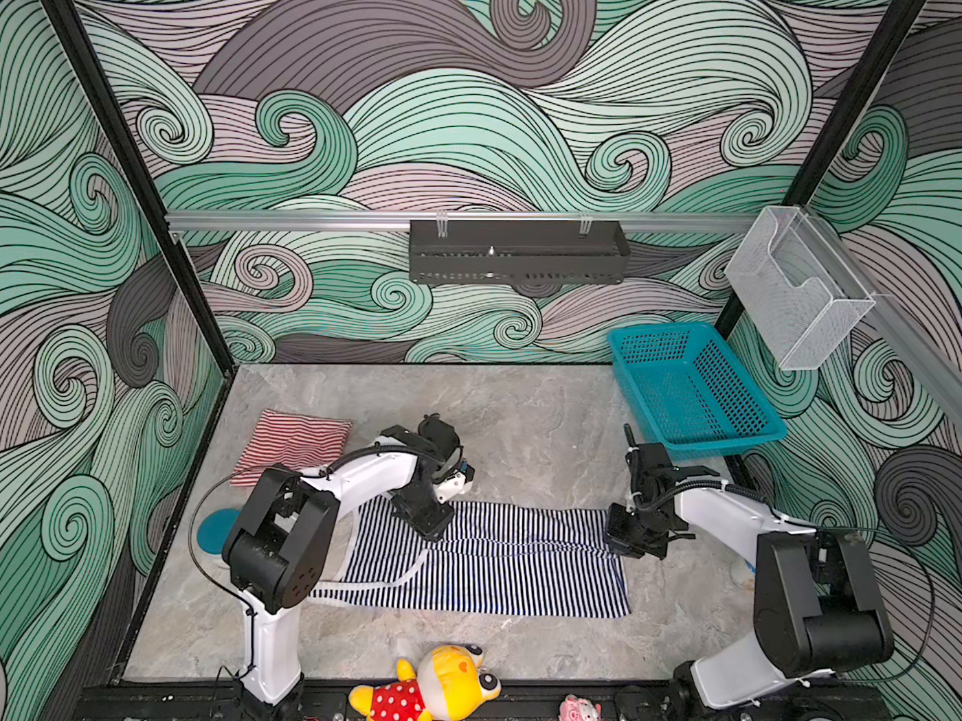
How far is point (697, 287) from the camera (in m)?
1.11
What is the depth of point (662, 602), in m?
0.87
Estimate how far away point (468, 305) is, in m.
1.15
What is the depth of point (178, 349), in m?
1.06
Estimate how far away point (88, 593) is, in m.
0.80
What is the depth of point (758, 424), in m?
1.03
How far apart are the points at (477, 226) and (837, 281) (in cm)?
61.1
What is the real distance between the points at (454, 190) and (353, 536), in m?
0.67
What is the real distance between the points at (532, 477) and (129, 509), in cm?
76.4
